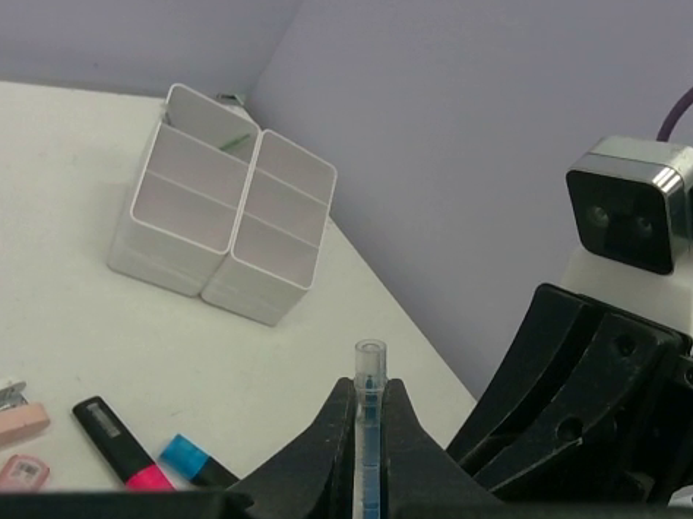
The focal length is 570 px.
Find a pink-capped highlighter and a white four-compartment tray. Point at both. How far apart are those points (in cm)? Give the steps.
Pink-capped highlighter: pixel (24, 474), depth ≈ 37.9 cm
White four-compartment tray: pixel (221, 225), depth ≈ 56.3 cm
Offset across the image ≈ 21.3 cm
Depth offset = 56.3 - 37.9 = 18.4 cm
Distance = √(offset across the image² + depth offset²) = √(21.3² + 18.4²) = 28.1 cm
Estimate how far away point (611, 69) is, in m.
0.662
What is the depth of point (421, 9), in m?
0.767
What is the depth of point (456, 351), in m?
0.849
